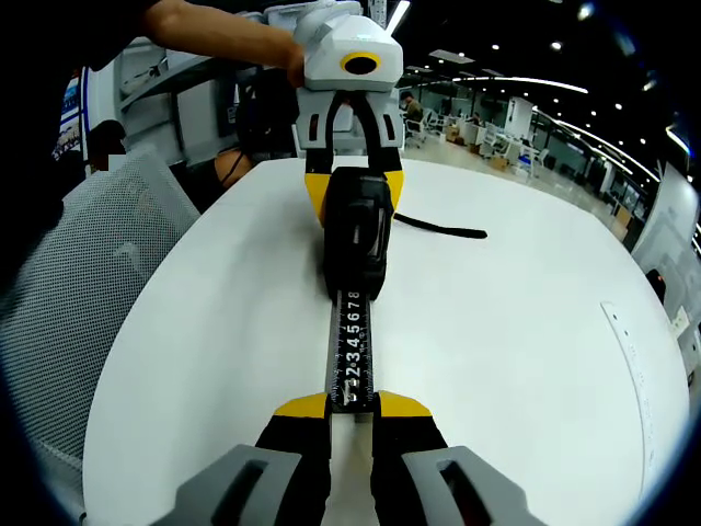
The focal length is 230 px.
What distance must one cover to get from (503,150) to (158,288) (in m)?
4.82

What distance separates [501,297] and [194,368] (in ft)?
0.86

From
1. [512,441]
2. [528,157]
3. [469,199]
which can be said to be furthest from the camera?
[528,157]

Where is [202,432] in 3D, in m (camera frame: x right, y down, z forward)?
(-0.093, 0.093, 0.096)

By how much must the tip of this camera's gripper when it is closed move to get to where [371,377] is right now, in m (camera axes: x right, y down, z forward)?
(0.006, -0.006, -0.002)

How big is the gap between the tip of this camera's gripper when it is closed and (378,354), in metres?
0.03

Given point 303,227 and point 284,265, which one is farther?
point 303,227

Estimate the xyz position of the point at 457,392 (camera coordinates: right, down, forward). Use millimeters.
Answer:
(66, 72, 126)

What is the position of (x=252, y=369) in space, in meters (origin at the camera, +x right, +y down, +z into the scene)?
(-0.066, 0.058, 0.132)

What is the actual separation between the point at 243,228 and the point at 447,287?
0.23 m

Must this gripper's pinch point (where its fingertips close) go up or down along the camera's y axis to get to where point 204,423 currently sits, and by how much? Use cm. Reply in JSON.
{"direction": "down", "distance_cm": 2.7}

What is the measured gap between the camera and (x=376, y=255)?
0.16m

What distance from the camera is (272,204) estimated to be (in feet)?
0.98

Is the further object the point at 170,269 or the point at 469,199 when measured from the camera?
the point at 469,199

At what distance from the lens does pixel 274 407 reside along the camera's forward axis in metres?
0.12

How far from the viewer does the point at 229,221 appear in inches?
10.43

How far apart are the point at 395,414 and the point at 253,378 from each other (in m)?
0.10

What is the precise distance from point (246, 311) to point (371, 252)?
10.5 cm

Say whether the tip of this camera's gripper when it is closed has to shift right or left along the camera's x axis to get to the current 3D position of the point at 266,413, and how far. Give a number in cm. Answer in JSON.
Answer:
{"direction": "left", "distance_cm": 5.5}

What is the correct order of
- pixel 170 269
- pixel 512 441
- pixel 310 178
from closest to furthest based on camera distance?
pixel 512 441, pixel 310 178, pixel 170 269

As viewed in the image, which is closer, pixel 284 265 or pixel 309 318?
pixel 309 318

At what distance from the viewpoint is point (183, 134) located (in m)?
1.35

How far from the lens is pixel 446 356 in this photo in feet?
0.48

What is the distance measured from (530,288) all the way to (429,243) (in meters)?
0.13

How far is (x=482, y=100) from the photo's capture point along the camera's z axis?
11.532ft

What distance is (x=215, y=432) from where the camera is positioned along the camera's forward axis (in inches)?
3.87

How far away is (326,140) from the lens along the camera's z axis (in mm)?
169
